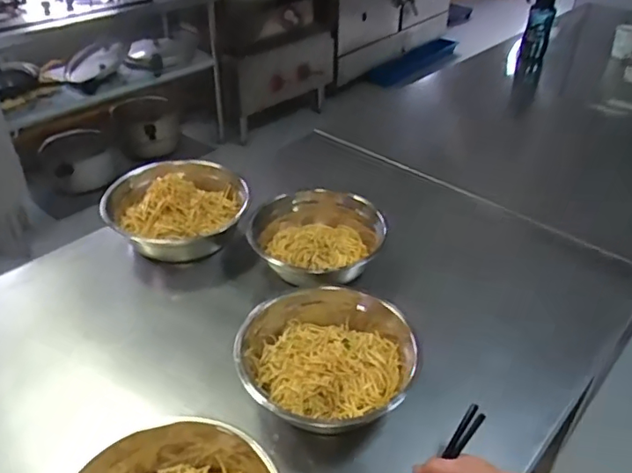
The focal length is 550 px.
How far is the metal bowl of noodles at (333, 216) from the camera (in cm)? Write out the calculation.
Endpoints: (245, 237), (386, 237)
True span ≈ 24.7 cm
Apparent span = 386 - 245 = 141 px
Distance from the camera = focal length × true span / apparent span = 550 × 24.7 / 141 = 96.3 cm
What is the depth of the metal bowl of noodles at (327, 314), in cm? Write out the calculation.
Endpoints: (233, 359), (419, 359)
True span ≈ 25.4 cm
Apparent span = 419 - 233 = 186 px
Distance from the camera = focal length × true span / apparent span = 550 × 25.4 / 186 = 75.1 cm
